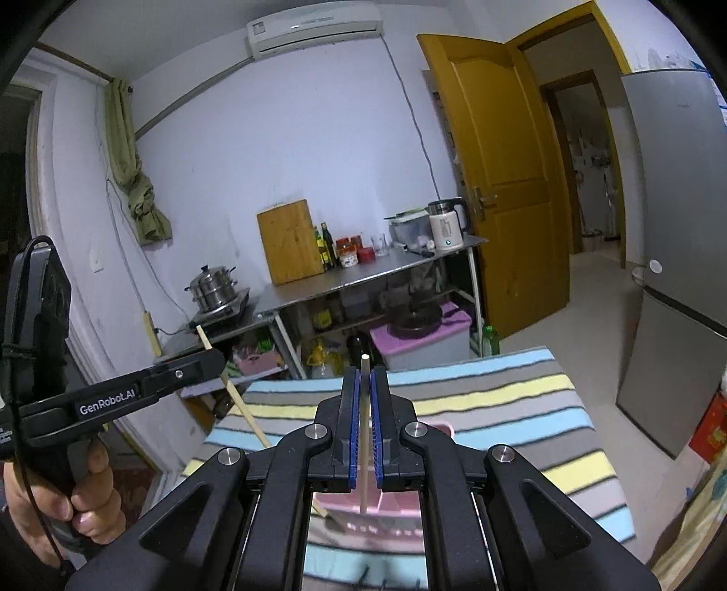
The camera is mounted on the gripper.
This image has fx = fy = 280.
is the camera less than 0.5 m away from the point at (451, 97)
No.
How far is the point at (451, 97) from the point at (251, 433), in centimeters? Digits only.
167.1
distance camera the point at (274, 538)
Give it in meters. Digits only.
0.041
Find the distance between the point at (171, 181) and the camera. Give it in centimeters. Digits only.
131.9
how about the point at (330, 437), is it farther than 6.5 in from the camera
No.
